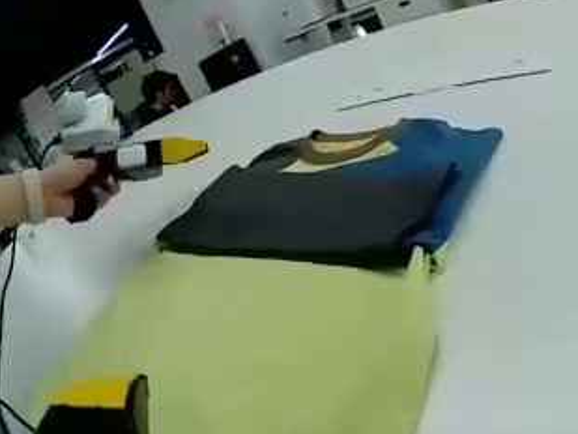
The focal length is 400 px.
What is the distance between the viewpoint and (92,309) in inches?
15.25

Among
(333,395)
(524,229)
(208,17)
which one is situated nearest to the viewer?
(333,395)

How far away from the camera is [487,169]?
0.26m

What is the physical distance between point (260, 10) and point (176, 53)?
794mm

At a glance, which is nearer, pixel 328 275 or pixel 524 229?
pixel 524 229

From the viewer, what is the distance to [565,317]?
139 mm

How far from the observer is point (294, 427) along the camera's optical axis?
166mm

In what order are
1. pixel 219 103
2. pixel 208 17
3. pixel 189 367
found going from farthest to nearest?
pixel 208 17 > pixel 219 103 > pixel 189 367

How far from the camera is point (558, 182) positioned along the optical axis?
0.21m

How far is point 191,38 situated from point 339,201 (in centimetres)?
288.2

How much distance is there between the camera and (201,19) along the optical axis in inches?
102.12

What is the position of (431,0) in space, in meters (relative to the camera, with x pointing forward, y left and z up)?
(1.875, -0.757, 1.223)

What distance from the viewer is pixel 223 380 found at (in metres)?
0.21

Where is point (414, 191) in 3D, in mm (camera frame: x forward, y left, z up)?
(257, -85, 17)

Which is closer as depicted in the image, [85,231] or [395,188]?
[395,188]

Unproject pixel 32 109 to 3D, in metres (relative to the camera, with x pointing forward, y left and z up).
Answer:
(4.822, 3.894, 1.483)

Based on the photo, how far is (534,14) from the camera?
0.55 meters

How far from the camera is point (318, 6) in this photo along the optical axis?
2.32 meters

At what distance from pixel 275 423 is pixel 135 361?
0.483ft

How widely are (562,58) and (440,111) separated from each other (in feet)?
0.57

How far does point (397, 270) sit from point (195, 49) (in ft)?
9.76

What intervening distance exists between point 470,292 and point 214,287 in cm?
19.1

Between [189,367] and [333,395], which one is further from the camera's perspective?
[189,367]
